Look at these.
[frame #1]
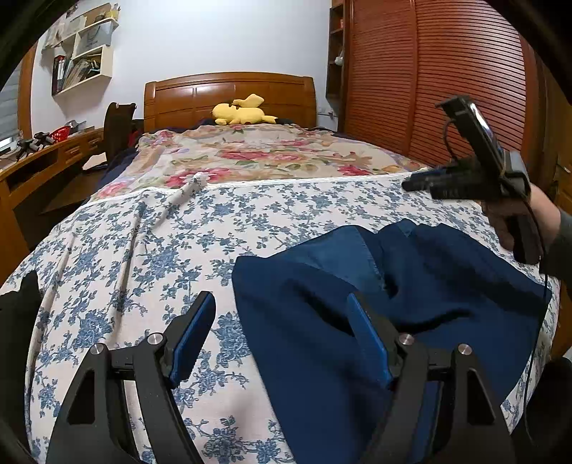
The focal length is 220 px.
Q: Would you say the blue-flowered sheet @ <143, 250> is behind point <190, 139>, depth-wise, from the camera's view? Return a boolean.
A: false
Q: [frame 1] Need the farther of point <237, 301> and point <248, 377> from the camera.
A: point <237, 301>
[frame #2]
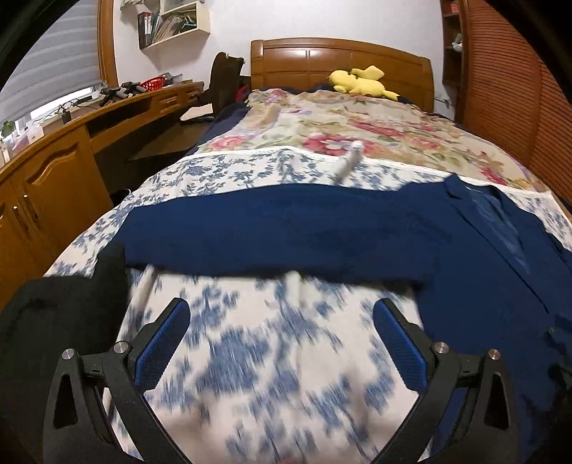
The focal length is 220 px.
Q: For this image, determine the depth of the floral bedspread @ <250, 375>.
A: 5.3 inches
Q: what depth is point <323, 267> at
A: 7.8 inches
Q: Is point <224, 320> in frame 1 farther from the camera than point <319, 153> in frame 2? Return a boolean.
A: false
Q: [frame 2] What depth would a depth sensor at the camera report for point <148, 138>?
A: 39.0 inches
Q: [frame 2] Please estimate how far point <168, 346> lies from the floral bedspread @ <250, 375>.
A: 3.0 inches
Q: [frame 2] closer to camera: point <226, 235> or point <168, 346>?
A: point <168, 346>
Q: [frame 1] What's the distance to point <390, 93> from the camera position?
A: 40.1 inches
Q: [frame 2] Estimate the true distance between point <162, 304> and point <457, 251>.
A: 12.7 inches
